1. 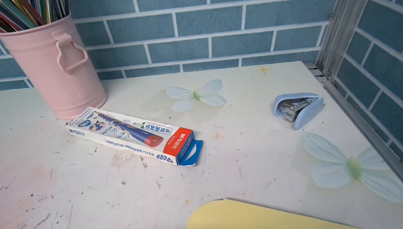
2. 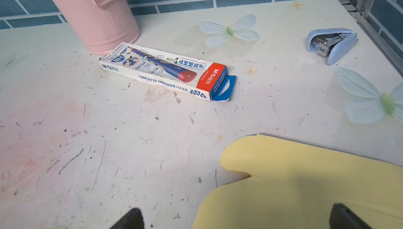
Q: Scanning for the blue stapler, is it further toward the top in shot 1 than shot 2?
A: no
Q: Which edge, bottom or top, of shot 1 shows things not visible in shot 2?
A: top
